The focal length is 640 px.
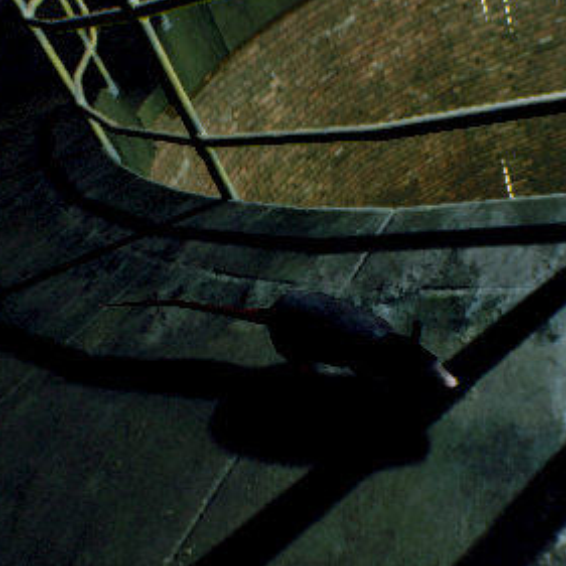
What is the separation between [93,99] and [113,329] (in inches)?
114

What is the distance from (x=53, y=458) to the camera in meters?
1.61

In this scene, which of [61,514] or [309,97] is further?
[309,97]

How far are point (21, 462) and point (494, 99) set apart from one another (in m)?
8.67

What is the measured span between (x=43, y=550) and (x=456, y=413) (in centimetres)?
93

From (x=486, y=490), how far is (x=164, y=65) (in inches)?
63.1

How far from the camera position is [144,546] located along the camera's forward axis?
4.22 feet

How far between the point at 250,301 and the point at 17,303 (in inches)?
43.0

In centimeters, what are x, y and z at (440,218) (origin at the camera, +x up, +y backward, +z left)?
(17, -176, -42)

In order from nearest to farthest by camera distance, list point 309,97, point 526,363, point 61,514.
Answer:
point 526,363 < point 61,514 < point 309,97

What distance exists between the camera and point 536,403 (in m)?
1.20

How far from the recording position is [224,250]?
2.08 m

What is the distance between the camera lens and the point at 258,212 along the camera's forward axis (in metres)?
2.19

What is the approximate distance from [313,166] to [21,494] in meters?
6.97

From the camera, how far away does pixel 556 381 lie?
1.22m

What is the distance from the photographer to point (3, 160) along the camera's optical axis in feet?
13.6

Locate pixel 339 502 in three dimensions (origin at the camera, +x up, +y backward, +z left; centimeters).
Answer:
(-41, -119, -10)

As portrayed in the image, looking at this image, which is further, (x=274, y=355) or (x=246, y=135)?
(x=246, y=135)

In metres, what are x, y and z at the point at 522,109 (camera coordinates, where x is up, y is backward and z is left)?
(0.40, -1.54, -0.56)

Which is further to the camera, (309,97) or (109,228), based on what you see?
(309,97)

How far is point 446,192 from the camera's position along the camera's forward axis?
31.4 ft

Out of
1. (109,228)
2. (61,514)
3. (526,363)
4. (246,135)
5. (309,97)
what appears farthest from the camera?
(309,97)

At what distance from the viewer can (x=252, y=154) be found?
747cm
